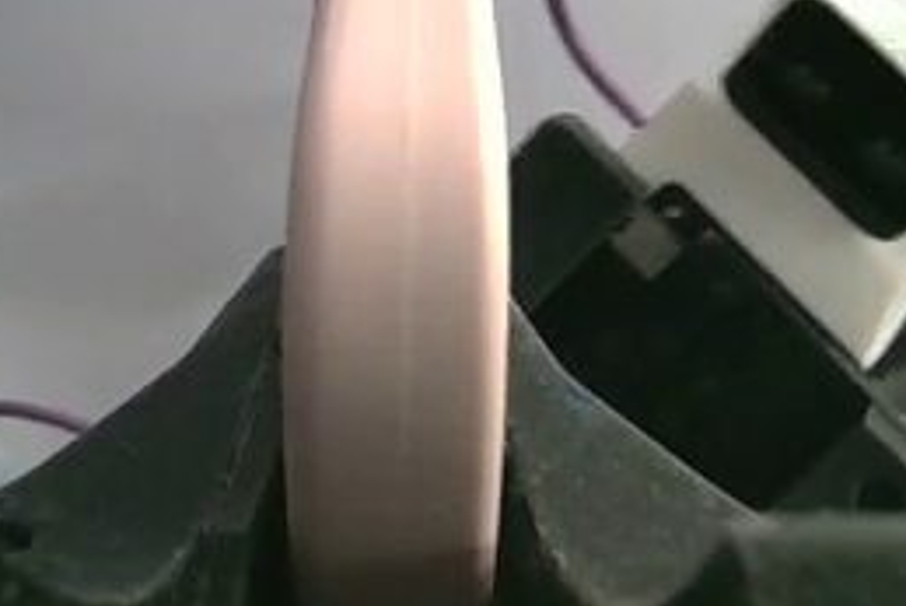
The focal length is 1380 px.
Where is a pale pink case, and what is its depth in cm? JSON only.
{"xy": [397, 264], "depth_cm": 8.3}
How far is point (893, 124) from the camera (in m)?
0.221
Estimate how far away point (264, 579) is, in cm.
7.6
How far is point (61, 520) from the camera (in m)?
0.078
